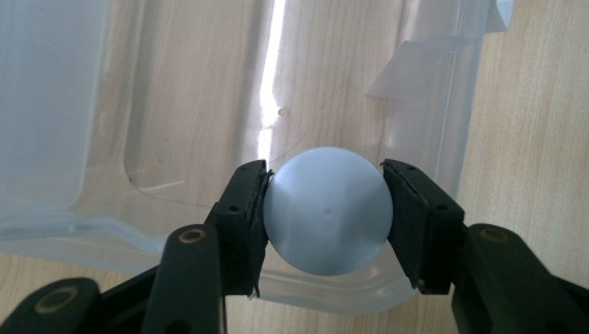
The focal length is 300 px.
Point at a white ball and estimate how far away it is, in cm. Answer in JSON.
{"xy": [328, 202], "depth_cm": 8.6}
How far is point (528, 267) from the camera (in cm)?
5.7
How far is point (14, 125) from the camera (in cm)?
21.7
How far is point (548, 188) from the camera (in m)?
0.20
